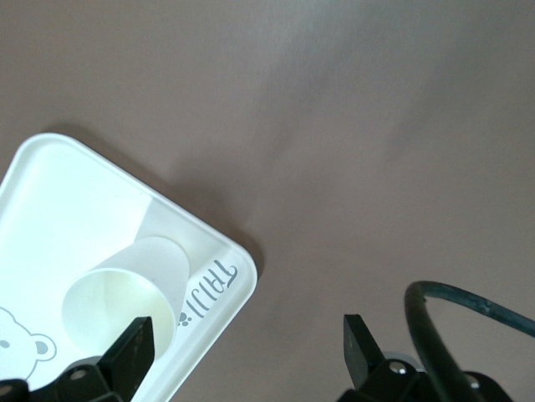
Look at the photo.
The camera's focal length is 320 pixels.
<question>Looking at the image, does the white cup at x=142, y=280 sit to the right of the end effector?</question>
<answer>No</answer>
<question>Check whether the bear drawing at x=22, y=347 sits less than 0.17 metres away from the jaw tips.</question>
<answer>No</answer>
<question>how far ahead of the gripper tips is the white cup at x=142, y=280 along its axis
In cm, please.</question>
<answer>4.0</answer>
